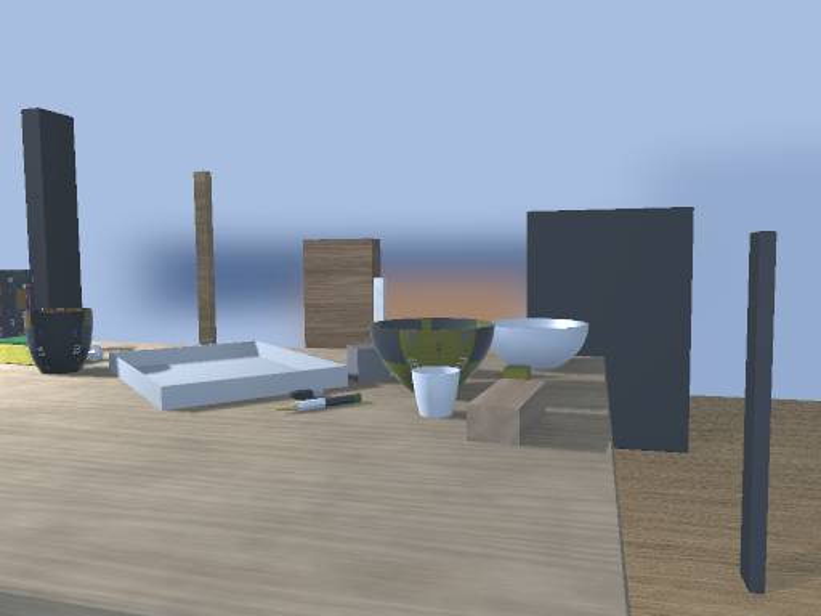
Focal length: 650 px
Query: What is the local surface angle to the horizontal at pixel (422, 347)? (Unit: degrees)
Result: about 74 deg
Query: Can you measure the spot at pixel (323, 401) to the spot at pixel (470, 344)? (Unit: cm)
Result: about 15.9 cm
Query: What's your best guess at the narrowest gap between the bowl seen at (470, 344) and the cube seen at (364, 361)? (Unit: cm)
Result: about 1.6 cm
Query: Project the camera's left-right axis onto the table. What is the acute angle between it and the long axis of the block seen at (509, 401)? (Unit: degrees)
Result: about 68 deg
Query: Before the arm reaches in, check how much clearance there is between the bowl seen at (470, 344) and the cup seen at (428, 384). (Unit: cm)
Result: about 2.5 cm
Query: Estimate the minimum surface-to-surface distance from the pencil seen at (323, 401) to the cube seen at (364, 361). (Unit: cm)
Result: about 9.7 cm
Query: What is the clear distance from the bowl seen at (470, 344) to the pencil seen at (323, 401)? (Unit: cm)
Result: about 4.7 cm
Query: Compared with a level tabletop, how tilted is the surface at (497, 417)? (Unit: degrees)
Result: about 90 deg
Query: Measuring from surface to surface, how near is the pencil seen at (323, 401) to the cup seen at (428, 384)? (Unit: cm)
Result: about 7.1 cm
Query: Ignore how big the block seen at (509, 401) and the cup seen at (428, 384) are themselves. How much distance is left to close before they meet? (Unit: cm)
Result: about 3.2 cm
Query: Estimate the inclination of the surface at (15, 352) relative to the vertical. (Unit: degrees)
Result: about 1 deg
